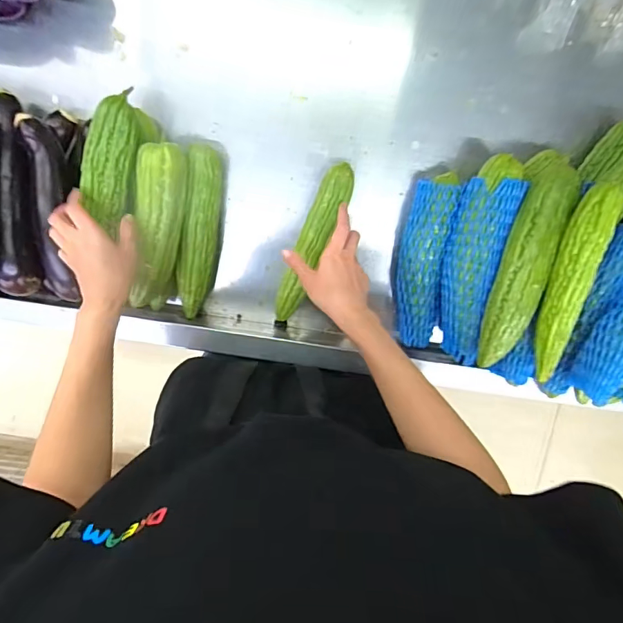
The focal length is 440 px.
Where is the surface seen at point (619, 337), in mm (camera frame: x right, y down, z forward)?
(351, 29, 511)

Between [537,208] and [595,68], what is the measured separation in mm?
234

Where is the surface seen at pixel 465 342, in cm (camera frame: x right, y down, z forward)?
(19.7, 4.0, 57.3)

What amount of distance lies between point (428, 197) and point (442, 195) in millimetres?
18

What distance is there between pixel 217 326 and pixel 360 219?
0.268 metres

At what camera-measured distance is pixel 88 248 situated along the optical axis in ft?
1.583

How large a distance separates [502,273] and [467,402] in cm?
135.8

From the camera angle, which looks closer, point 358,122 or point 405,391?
point 405,391

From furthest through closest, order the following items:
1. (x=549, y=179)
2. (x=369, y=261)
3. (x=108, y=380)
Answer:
(x=369, y=261)
(x=549, y=179)
(x=108, y=380)

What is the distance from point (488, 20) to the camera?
58.1 centimetres

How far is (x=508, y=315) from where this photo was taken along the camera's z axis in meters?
0.530

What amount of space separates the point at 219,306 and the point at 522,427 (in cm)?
136.7

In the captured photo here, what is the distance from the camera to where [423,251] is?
23.52 inches

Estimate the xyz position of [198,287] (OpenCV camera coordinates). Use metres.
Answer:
(-0.157, -0.033, 0.616)

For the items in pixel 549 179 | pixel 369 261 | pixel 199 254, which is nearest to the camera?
pixel 549 179

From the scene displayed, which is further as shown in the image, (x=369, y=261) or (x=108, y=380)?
(x=369, y=261)

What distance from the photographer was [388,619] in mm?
362

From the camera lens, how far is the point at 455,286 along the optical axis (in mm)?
574

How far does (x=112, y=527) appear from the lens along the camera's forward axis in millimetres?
245

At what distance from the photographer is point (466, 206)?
0.570 metres

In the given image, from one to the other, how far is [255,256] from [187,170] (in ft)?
0.518

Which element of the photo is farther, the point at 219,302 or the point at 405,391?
the point at 219,302

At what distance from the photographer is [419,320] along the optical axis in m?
0.629
